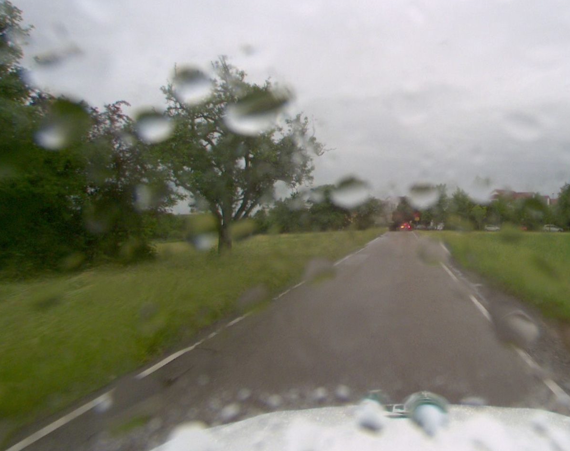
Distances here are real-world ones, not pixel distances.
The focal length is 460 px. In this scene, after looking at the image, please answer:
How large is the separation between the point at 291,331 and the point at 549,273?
6722mm

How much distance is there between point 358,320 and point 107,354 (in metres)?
3.44

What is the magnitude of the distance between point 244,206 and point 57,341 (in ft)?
51.9

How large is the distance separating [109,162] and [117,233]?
5.97m

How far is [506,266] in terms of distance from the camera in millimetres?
11457

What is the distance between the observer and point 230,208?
20.4m

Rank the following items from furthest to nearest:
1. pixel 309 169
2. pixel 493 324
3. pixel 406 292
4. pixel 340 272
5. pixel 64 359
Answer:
pixel 309 169
pixel 340 272
pixel 406 292
pixel 493 324
pixel 64 359

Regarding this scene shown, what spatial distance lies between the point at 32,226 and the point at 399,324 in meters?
14.0

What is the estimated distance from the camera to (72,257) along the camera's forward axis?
20320 millimetres

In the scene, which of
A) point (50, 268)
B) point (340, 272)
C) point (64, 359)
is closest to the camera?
point (64, 359)

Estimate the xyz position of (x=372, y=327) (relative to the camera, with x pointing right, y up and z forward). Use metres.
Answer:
(1.36, -1.52, 6.91)

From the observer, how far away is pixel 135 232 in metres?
21.3

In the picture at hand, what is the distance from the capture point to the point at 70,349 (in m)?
4.94

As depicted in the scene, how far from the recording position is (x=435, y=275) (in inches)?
514

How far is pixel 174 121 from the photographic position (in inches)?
682

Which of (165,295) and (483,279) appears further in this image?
(483,279)

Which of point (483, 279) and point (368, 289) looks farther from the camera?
point (483, 279)

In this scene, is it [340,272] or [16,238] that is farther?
[16,238]

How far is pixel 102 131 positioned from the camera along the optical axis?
21386 mm

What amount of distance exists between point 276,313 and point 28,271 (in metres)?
11.9

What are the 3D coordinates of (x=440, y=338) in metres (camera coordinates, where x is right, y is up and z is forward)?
(2.17, -1.54, 6.09)

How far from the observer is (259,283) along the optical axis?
11565 millimetres

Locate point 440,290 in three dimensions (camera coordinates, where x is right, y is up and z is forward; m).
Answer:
(3.71, -1.52, 10.50)
